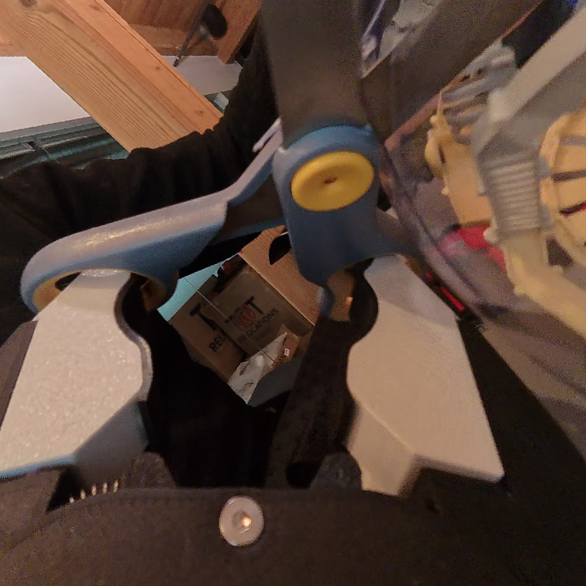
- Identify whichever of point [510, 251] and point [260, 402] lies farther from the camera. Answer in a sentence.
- Of the two, point [510, 251] and point [260, 402], the farther is point [260, 402].
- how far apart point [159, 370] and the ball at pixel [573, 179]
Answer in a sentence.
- The straight-line distance between point [159, 370] and the ball at pixel [573, 179] is 12.2 in.
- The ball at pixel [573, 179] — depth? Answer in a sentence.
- The distance from the camera to the ball at pixel [573, 179] is 3.0 in.
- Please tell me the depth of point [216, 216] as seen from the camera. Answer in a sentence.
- The distance from the camera to point [216, 216] is 3.7 in.
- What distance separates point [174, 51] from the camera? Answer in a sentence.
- Point [174, 51] appears at a camera distance of 162.0 in.
